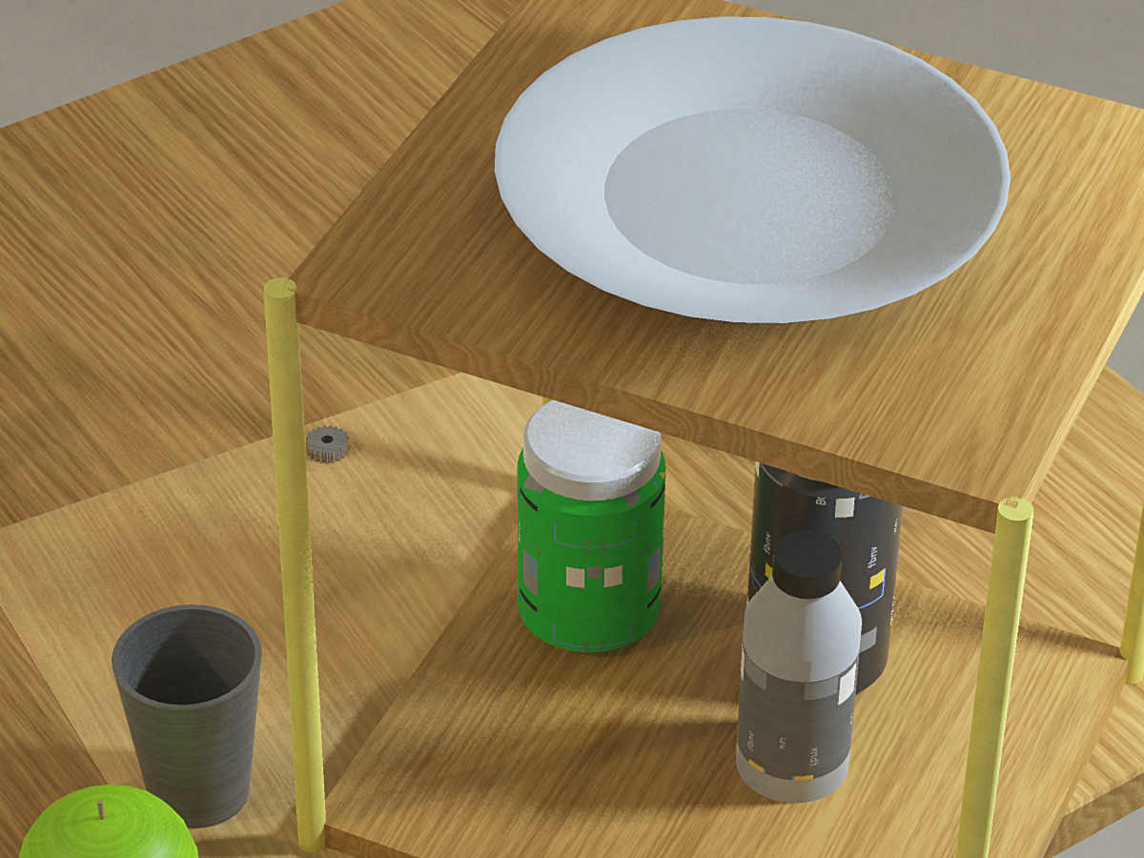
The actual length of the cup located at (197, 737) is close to 0.1 m.
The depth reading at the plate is 1.4 m.
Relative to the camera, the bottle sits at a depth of 1.5 m.
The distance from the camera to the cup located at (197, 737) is 1.5 m.
